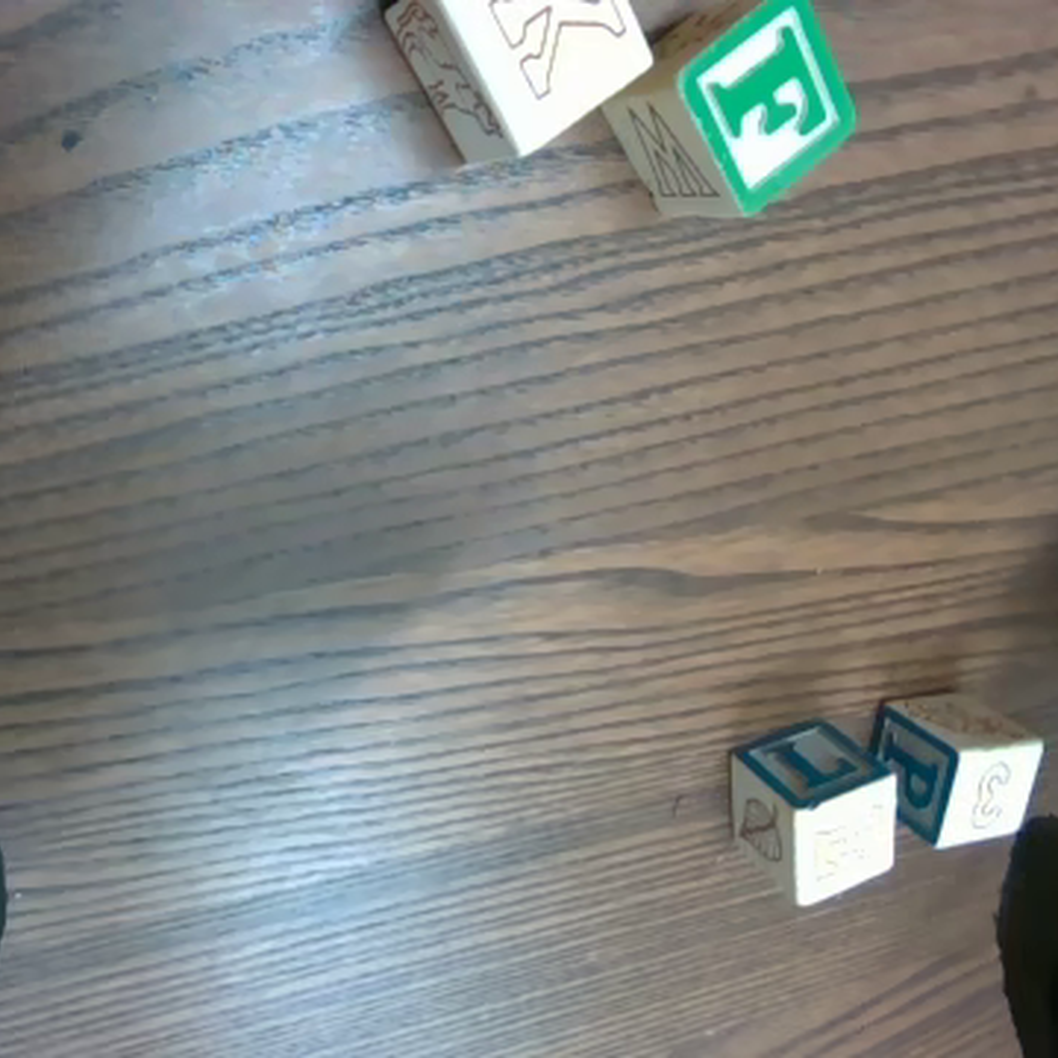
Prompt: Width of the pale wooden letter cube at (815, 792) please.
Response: 4.3 cm

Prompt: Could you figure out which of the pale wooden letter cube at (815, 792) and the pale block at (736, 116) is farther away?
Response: the pale wooden letter cube

